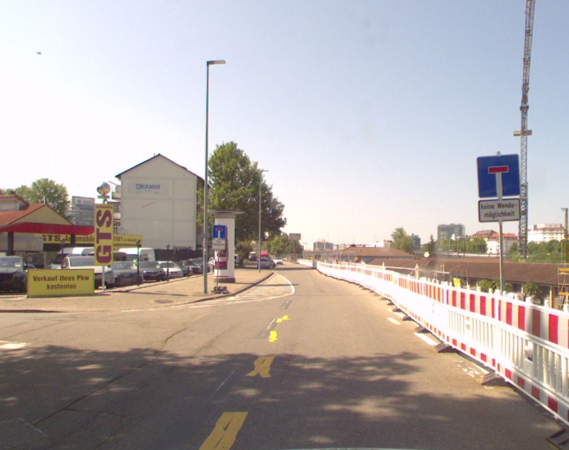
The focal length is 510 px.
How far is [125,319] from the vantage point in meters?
13.9

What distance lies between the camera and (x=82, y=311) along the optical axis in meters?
17.7

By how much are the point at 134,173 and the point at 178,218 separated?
26.9ft

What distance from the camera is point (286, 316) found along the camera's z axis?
44.4ft

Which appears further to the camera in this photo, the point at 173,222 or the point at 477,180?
the point at 173,222

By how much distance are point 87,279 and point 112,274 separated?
3.42 metres

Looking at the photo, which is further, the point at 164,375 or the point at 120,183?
the point at 120,183

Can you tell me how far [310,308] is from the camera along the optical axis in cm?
1586

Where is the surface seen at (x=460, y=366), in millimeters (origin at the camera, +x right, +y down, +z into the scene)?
(2439, 1919, 6766)

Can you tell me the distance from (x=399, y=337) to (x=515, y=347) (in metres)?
4.23

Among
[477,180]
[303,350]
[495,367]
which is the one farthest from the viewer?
[303,350]

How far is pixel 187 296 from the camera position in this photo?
21.6 metres

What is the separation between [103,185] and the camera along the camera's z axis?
22.4 m

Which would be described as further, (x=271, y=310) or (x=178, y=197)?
(x=178, y=197)

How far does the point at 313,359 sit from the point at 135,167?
6767 cm

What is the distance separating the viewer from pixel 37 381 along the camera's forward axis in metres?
6.73

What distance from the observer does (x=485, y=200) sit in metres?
7.23

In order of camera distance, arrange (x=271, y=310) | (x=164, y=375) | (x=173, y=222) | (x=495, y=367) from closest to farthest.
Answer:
(x=495, y=367) < (x=164, y=375) < (x=271, y=310) < (x=173, y=222)

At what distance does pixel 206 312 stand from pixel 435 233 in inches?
387

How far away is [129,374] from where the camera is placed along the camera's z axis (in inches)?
275

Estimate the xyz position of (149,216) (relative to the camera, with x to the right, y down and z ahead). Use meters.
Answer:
(-17.80, -1.04, 71.17)

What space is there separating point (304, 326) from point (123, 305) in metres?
10.00

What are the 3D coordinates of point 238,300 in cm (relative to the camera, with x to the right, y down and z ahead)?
(-173, 291, 2013)
